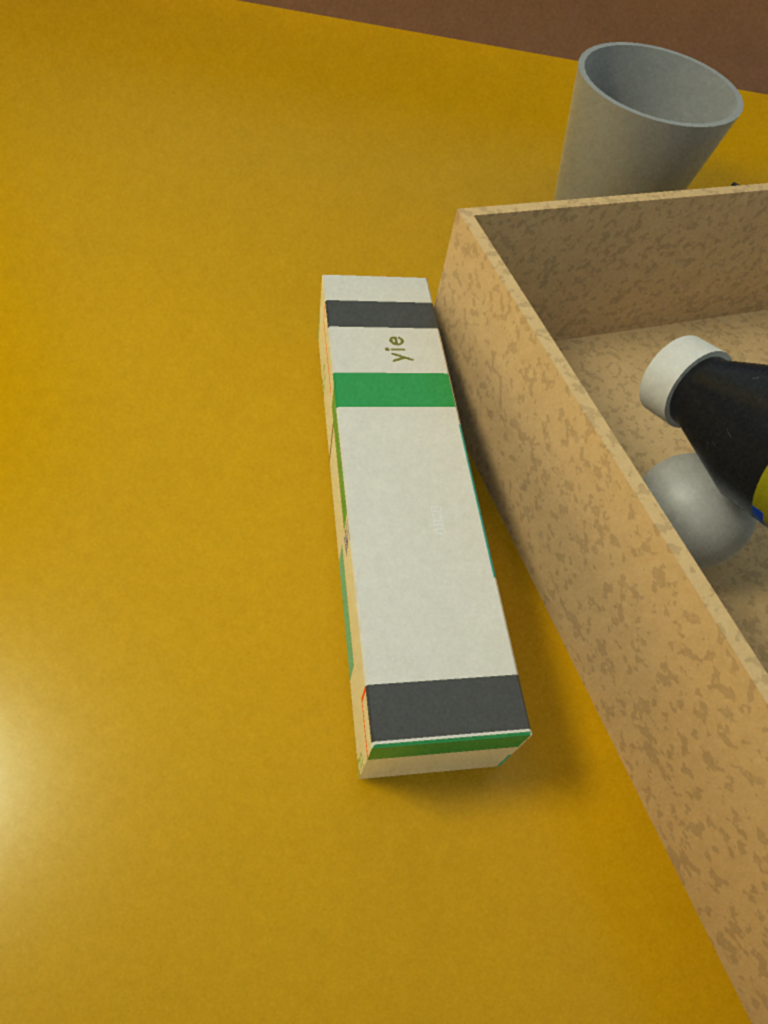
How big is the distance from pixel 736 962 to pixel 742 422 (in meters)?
0.152

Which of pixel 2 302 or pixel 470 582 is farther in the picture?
pixel 2 302

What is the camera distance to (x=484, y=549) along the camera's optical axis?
0.222 meters

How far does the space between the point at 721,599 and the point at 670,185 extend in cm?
21.2

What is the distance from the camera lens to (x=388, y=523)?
0.733ft

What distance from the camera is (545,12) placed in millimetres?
592

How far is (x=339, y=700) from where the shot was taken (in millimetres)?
225

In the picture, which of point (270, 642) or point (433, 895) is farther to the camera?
point (270, 642)

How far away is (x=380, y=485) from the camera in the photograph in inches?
9.11

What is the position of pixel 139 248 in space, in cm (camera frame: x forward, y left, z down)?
(33.7, 11.9, -12.8)

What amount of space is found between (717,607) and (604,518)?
0.044 meters

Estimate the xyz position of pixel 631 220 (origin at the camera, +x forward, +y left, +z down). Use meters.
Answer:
(0.285, -0.102, -0.120)

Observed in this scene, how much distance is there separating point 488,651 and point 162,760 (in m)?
0.103

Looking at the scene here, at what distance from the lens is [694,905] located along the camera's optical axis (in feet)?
0.669

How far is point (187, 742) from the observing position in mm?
212

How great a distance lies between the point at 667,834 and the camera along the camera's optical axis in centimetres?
21.0

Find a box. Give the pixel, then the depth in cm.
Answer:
(411, 541), 22.1 cm

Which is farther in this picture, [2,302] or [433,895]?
[2,302]
